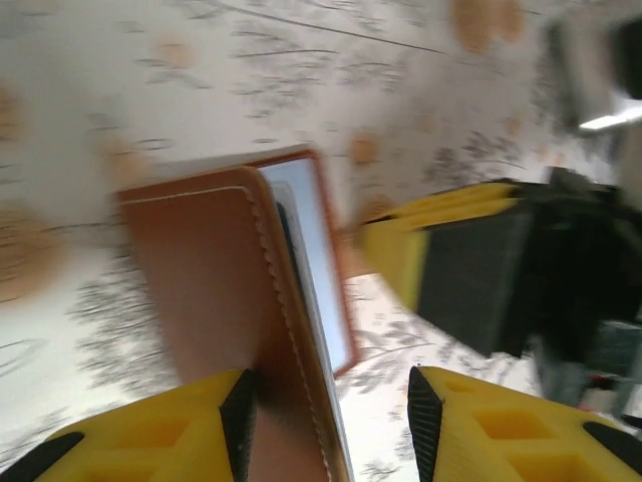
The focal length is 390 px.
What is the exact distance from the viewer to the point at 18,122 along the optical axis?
10.9 centimetres

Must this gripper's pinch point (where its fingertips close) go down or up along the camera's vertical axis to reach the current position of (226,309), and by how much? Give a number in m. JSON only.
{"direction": "up", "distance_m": 0.017}

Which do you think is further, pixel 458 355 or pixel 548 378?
pixel 458 355

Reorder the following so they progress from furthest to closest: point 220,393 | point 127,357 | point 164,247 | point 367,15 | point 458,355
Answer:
point 458,355, point 367,15, point 127,357, point 164,247, point 220,393

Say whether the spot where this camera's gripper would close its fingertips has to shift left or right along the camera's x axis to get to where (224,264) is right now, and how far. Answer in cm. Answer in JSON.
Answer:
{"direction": "left", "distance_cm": 2.6}

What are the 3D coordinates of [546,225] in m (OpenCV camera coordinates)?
(0.072, -0.005, 0.126)

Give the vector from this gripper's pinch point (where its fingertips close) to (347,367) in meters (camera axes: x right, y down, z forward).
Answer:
(0.010, 0.027, 0.099)

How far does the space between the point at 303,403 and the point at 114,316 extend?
0.078m

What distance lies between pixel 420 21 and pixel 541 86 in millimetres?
134

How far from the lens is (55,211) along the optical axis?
0.116 metres

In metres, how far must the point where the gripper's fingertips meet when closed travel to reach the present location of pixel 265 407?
0.019

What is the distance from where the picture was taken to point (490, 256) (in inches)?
5.23

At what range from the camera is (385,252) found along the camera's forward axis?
0.521ft

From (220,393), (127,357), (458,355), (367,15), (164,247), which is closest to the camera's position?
(220,393)

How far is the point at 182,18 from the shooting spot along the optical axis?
0.133 metres

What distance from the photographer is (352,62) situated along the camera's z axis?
17.8cm

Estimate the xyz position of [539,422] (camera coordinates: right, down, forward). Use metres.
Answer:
(0.036, 0.030, 0.065)

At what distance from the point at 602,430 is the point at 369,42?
6.87 inches

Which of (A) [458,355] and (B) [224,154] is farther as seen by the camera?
(A) [458,355]

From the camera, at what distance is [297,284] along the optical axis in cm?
8.3

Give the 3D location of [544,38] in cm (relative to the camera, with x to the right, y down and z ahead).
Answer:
(15.8, -14.6, 27.8)

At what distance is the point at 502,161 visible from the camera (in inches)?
10.20

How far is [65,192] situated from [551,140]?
1.040ft

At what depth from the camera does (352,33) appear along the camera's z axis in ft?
0.579

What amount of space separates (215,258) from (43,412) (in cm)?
8.1
